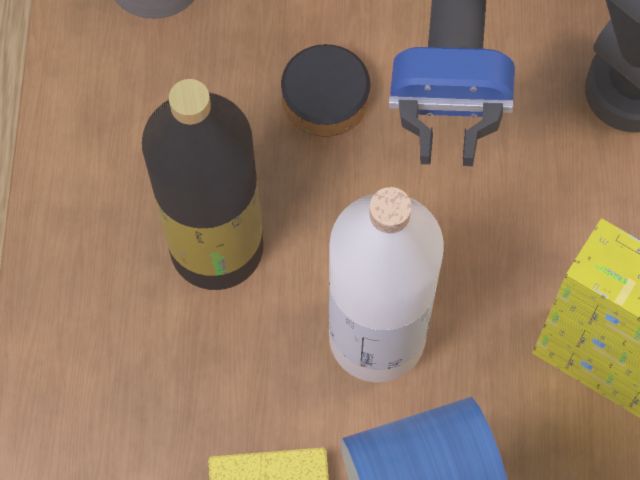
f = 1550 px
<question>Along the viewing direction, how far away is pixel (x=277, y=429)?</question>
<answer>About 1.38 meters.</answer>
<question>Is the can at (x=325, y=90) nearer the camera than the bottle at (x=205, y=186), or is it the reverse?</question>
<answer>The bottle is nearer.</answer>
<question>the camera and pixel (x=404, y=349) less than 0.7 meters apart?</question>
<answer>no</answer>
